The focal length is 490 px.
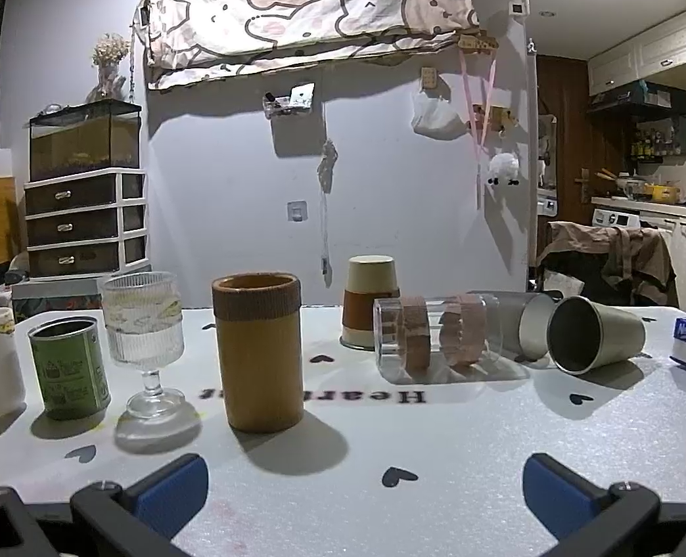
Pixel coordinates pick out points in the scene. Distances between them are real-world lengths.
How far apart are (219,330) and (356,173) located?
1.01 metres

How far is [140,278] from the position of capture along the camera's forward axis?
1.424ft

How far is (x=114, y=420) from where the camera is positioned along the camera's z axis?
39.9 cm

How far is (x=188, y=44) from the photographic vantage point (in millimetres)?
1252

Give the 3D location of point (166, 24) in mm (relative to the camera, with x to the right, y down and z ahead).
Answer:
(-525, -765, 1247)

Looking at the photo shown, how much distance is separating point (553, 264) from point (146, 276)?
3.831ft

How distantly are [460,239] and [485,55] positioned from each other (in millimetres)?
529

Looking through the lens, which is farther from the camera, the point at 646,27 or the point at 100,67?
the point at 646,27

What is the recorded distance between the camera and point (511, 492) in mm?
279

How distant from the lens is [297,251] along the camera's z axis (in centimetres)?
137.9

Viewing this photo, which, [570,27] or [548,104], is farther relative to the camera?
[548,104]

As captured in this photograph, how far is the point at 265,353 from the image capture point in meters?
0.37

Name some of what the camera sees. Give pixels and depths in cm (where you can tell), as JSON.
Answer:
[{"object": "counter", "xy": [491, 446], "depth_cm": 33.9}, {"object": "clear glass", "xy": [435, 334]}]

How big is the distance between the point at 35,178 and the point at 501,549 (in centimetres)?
145.9

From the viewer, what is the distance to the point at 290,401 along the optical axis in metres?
0.38

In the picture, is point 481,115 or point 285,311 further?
point 481,115

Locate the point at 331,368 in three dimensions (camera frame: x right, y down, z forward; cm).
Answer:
(-1.2, 9.6, 51.3)

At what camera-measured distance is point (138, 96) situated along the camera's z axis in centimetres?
132.9
